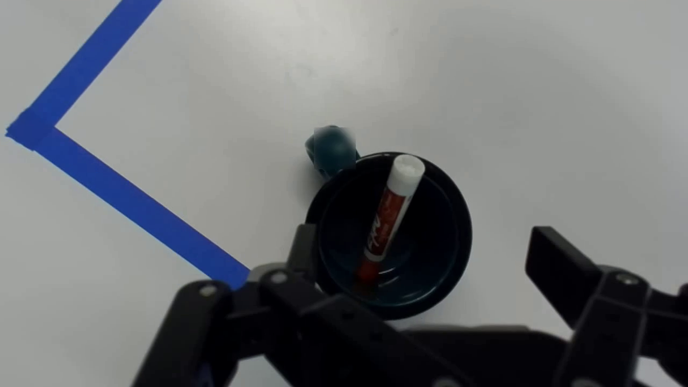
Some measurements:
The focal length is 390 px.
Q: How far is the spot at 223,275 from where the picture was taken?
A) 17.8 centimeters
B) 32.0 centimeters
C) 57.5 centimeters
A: B
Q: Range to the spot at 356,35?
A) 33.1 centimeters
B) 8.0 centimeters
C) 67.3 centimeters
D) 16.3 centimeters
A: A
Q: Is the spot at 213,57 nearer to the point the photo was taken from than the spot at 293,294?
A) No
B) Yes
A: A
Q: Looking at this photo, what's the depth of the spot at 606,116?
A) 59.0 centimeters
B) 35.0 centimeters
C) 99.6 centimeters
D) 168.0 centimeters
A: B
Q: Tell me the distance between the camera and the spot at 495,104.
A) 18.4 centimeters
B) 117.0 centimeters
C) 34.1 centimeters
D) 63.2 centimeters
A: C
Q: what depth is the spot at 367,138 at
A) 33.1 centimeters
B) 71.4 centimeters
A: A
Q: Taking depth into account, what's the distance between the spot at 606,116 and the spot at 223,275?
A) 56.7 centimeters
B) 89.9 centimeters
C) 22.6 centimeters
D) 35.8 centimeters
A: D
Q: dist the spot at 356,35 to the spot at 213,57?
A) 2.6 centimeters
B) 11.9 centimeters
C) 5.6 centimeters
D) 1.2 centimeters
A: B
